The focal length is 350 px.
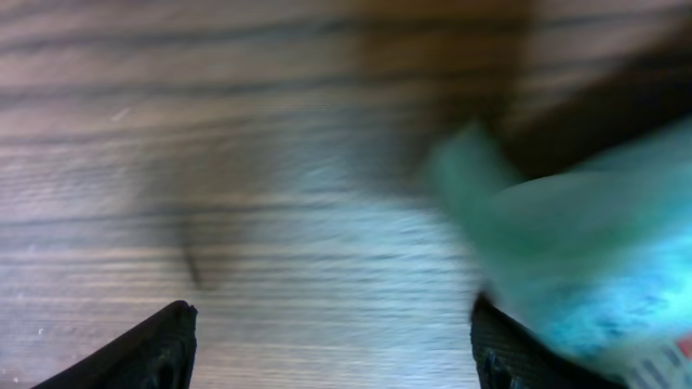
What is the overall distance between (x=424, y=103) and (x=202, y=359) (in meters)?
0.12

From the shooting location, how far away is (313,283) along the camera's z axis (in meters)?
0.10

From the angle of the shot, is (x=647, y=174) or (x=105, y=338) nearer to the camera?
(x=647, y=174)

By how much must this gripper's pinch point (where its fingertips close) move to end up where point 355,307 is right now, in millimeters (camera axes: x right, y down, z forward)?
(4, -2, 7)

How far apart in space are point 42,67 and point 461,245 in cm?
9.8

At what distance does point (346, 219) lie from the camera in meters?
0.08

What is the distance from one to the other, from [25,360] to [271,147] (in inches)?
6.31

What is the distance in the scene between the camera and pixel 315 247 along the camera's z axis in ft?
0.29

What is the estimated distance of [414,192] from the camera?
0.252 ft

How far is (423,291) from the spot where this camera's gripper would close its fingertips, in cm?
2.3

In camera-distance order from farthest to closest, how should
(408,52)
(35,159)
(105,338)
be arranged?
1. (105,338)
2. (35,159)
3. (408,52)

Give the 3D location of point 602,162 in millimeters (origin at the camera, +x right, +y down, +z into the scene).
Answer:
(50, -6, 67)

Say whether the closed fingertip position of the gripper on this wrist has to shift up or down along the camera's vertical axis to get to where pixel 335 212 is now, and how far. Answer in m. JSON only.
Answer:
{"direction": "up", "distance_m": 0.030}

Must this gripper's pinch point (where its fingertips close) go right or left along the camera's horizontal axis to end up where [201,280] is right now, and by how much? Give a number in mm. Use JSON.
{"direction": "left", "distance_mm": 41}

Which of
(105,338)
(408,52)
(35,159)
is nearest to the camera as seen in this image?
(408,52)

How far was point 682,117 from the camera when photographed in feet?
0.20

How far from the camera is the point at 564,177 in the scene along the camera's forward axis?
2.74 inches

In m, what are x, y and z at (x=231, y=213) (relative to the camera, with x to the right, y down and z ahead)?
(-0.027, 0.005, 0.086)

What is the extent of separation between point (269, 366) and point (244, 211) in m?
0.07

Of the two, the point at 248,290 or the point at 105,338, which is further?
the point at 105,338

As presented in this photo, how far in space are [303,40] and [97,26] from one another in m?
0.04

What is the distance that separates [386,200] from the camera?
0.258 feet

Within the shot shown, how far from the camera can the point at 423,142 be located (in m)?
0.07

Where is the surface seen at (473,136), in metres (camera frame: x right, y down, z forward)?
(0.025, -0.011, 0.068)

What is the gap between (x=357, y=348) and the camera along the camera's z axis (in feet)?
0.37

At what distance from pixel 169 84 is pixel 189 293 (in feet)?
0.21

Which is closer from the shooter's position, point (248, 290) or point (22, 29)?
point (22, 29)
